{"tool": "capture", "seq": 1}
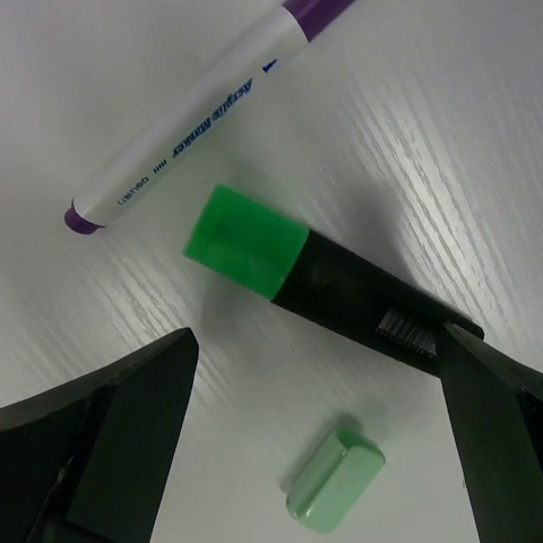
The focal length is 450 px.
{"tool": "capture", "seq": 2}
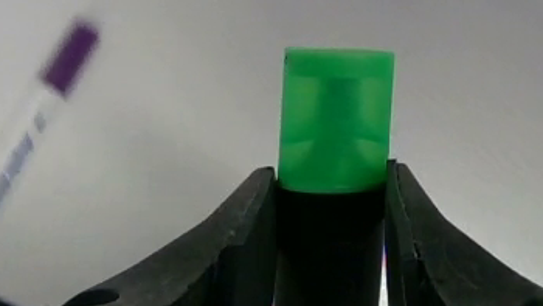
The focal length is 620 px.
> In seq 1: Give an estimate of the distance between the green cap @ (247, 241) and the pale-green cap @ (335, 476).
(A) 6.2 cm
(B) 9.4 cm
(B) 9.4 cm
